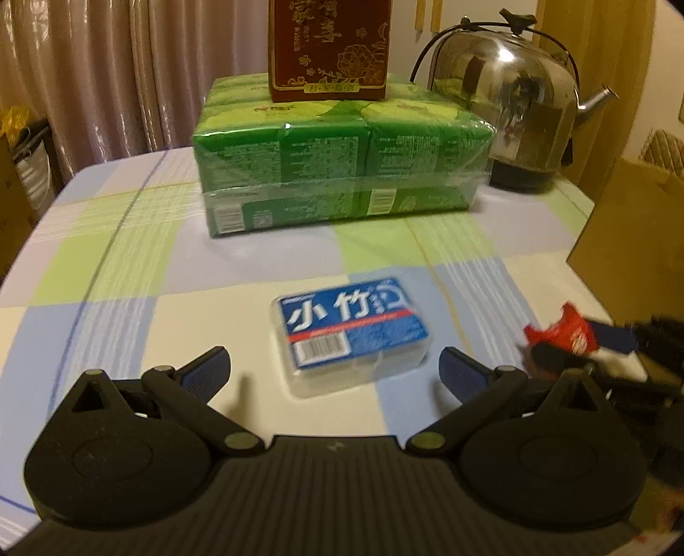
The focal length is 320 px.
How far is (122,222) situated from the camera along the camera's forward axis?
25.9 centimetres

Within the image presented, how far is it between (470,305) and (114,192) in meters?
0.391

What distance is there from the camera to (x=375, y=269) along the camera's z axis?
23.1 cm

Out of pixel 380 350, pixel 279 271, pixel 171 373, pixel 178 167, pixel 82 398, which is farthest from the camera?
pixel 178 167

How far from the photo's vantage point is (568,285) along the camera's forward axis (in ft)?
0.797

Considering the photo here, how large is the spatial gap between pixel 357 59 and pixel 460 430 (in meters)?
0.272

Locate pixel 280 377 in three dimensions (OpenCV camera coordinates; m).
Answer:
(-0.035, 0.052, 0.171)

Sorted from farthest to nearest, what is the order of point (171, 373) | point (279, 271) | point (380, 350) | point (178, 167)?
point (178, 167)
point (279, 271)
point (380, 350)
point (171, 373)

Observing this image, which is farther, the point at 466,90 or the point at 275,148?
the point at 466,90

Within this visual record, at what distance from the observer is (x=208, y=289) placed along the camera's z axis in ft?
0.686

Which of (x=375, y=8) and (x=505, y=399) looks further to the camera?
(x=375, y=8)

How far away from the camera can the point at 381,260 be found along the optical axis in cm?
23.9

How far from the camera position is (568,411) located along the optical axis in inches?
2.41

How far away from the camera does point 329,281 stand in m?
0.222

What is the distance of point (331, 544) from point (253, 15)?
141.8cm

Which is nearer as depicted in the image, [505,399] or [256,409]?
[505,399]

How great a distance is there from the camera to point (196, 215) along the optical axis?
0.877 feet

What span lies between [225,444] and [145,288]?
0.192 meters

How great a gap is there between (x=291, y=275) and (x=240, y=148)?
0.097 metres

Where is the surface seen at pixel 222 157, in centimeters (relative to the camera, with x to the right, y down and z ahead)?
(-8.4, -8.6, 19.9)

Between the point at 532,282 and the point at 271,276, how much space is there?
0.709ft

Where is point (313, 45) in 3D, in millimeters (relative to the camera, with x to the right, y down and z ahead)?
(-25, -190, 205)

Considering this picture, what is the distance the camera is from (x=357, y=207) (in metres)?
0.262
